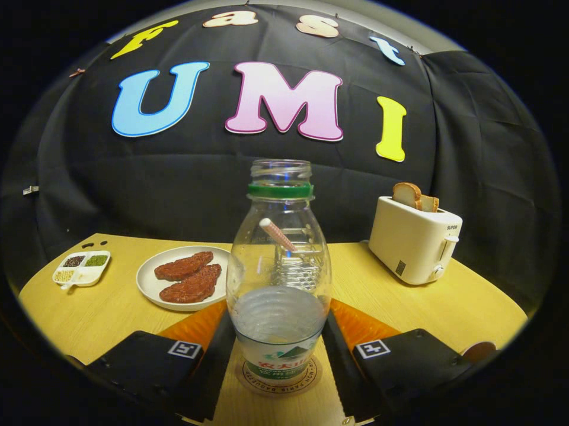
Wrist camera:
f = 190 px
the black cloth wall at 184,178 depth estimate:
0.46 metres.
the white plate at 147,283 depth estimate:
0.26 metres.
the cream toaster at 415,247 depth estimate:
0.29 metres.
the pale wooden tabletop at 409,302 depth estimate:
0.25 metres.
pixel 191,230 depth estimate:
0.50 metres.
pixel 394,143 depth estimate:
0.61 metres.
